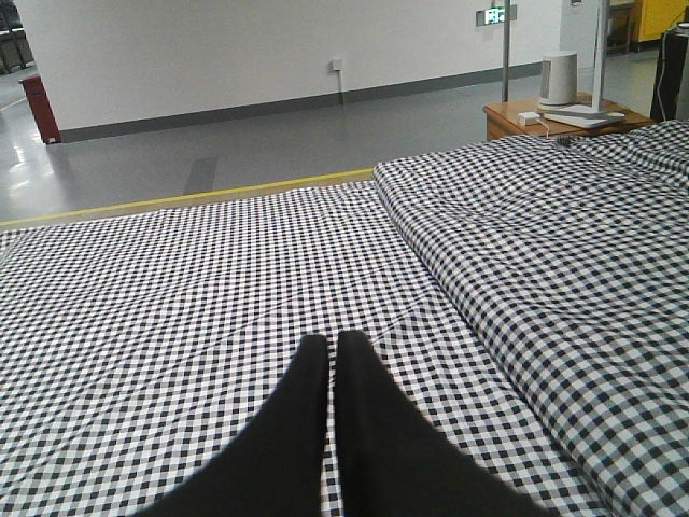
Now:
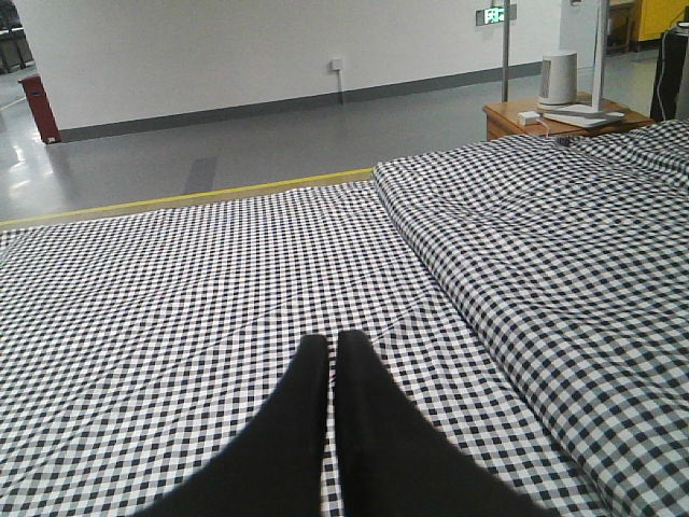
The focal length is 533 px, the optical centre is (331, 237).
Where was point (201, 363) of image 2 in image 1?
[202, 363]
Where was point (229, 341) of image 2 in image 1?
[230, 342]
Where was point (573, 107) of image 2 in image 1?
[573, 107]
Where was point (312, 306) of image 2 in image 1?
[313, 306]
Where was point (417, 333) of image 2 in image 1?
[417, 333]
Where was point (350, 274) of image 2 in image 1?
[350, 274]
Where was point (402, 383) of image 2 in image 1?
[402, 383]
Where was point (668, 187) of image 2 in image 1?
[667, 188]
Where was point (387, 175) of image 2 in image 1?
[387, 175]
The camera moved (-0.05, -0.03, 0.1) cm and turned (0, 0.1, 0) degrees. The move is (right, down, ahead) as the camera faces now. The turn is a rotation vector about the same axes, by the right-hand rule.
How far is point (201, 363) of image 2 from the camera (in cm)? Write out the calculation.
Same point in image 1: (202, 363)
Lens distortion: small
Corrected for the turn = (202, 363) rotated by (0, -0.1, 0) degrees = (201, 363)
Parallax in x = 201 - 201 = 0 px, too small to triangulate
Depth by eye: about 86.1 cm
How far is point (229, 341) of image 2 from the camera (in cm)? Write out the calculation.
Same point in image 1: (230, 342)
Lens distortion: small
Corrected for the turn = (230, 342) rotated by (0, -0.1, 0) degrees = (229, 342)
Parallax in y = 342 - 341 = 1 px, too small to triangulate
Depth by eye: about 90.2 cm
